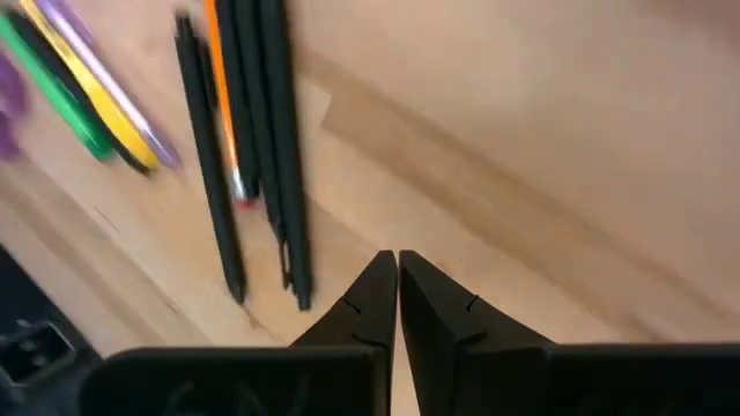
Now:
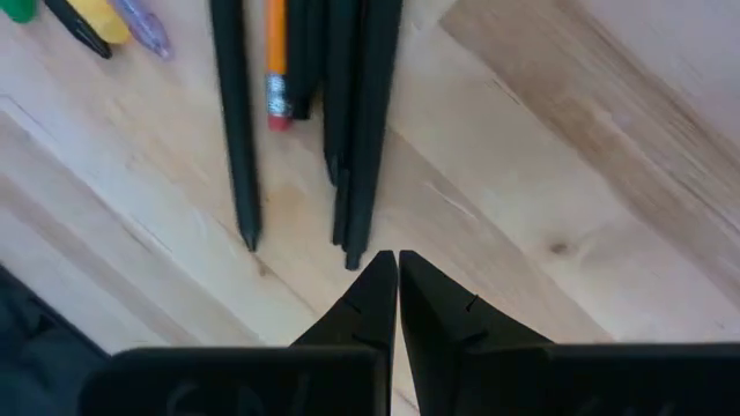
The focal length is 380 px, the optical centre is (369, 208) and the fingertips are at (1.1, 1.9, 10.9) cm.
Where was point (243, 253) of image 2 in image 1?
[238, 310]
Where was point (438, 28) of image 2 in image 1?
[323, 129]
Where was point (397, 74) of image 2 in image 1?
[305, 160]
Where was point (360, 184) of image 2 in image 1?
[296, 240]
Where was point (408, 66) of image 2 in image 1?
[312, 155]
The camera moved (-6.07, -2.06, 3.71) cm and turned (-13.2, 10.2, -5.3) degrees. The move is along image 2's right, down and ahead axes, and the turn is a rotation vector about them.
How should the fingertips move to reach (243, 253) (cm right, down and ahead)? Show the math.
Same point in image 1: (238, 310)
Lens distortion: small
With the camera's turn undone = (238, 310) rotated by (13.2, -10.2, 5.3) degrees = (157, 208)
Disparity in x = 157 - 243 = -86 px
Pixels from centre = 157 - 369 = -212 px
Depth = (focal length * move right - pixels from centre * move ahead) / disparity = (380 * (-6.07) - (-212) * 3.71) / (-86) = (-2306.6 - (-786.52)) / (-86) = -1520.08 / (-86) = 17.7 cm
Right of the camera = (x - centre x) * depth / focal length = (243 - 369) * 17.7 / 380 = -5.9 cm
Down from the camera = (y - centre y) * depth / focal length = (253 - 208) * 17.7 / 380 = 2.1 cm
Offset = (right, down, depth) - fingertips = (-5.9, 2.1, 17.7) - (1.1, 1.9, 10.9) = (-7.0, 0.2, 6.8) cm
Between the fingers? no
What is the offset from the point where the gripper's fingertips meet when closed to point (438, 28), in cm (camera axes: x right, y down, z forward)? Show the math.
Same point in image 1: (323, 129)
Lens distortion: small
With the camera's turn undone = (323, 129) rotated by (13.2, -10.2, 5.3) degrees = (258, 18)
Disparity in x = 258 - 438 = -180 px
Pixels from centre = 258 - 369 = -111 px
Depth = (focal length * move right - pixels from centre * move ahead) / disparity = (380 * (-6.07) - (-111) * 3.71) / (-180) = (-2306.6 - (-411.81)) / (-180) = -1894.79 / (-180) = 10.5 cm
Right of the camera = (x - centre x) * depth / focal length = (438 - 369) * 10.5 / 380 = 1.9 cm
Down from the camera = (y - centre y) * depth / focal length = (28 - 208) * 10.5 / 380 = -5.0 cm
Offset = (right, down, depth) - fingertips = (1.9, -5.0, 10.5) - (1.1, 1.9, 10.9) = (0.8, -6.9, -0.4) cm
Between the fingers? no
